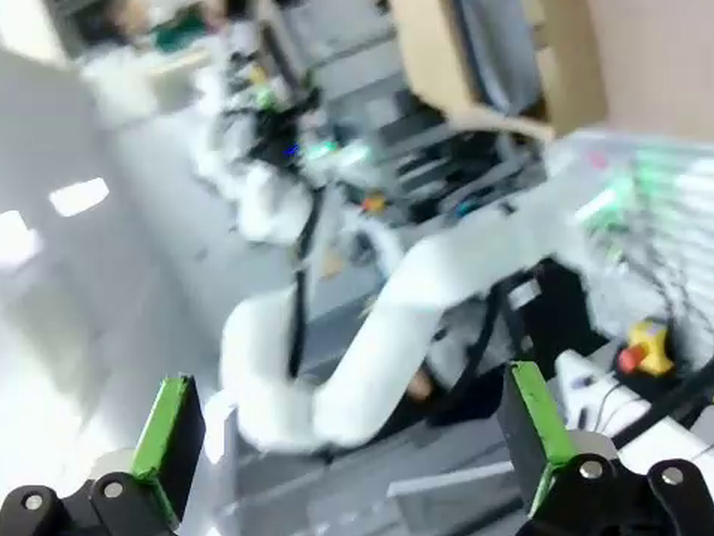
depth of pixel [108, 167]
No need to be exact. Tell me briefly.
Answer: 454 cm or so.
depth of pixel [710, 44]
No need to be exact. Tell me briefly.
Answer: 38 cm or so.
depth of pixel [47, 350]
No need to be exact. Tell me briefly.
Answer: 253 cm or so.
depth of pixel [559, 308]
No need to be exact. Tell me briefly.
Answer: 219 cm or so.
